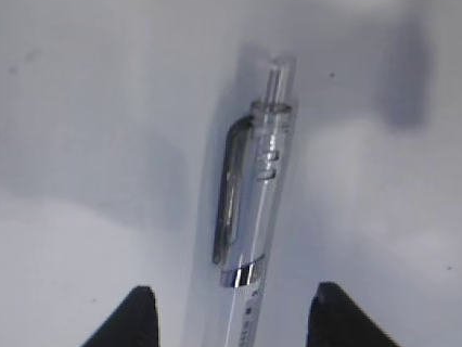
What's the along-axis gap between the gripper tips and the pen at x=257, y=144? I'd say 3.1 centimeters.
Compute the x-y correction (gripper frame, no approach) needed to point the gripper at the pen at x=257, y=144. Shift 0.8 centimeters to the right and 2.6 centimeters up.
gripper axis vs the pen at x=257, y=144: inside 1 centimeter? No
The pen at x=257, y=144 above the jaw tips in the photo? Yes.
